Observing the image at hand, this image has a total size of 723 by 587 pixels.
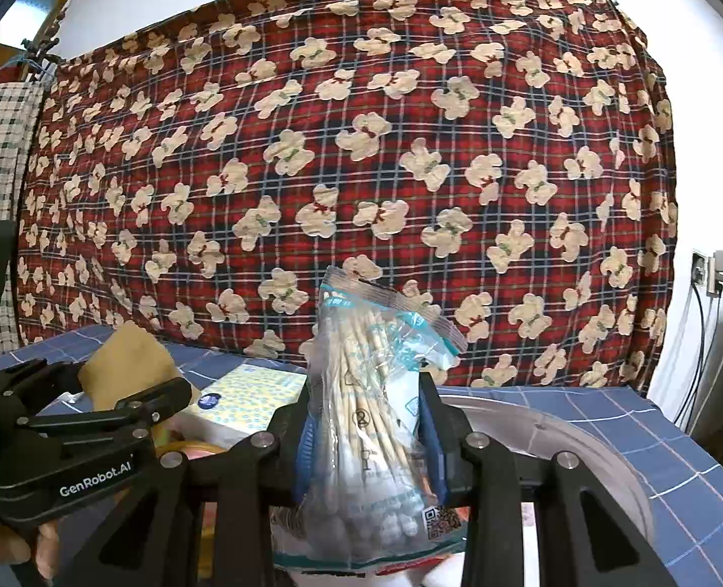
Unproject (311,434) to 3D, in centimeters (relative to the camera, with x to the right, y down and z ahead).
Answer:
(-1.6, 4.6, 9.2)

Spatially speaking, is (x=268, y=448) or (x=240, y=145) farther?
(x=240, y=145)

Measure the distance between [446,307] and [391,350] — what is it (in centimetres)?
36.2

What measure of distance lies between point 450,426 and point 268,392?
0.245m

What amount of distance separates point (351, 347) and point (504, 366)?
1.412 ft

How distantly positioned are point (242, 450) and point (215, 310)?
1.498ft

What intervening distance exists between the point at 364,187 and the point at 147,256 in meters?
0.410

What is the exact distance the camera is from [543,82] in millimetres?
373

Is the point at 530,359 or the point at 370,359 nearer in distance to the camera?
the point at 370,359

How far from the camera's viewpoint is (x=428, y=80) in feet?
1.223

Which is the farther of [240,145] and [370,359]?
[240,145]

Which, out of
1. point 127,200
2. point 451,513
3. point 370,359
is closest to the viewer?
point 451,513

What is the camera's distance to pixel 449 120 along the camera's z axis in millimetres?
395

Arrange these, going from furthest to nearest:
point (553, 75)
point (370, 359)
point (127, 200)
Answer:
1. point (127, 200)
2. point (553, 75)
3. point (370, 359)

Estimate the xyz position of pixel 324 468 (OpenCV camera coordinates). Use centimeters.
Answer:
(-1.2, 5.3, 8.3)

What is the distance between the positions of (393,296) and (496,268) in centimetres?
36.3

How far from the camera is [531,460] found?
69 mm

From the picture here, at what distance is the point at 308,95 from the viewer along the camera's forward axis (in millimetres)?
404

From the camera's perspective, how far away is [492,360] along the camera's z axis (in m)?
0.461

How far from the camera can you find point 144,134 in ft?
1.423

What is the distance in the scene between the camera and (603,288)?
419mm

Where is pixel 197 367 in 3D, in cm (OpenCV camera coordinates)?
(-26.1, 11.5, 43.2)

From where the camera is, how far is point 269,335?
481 mm
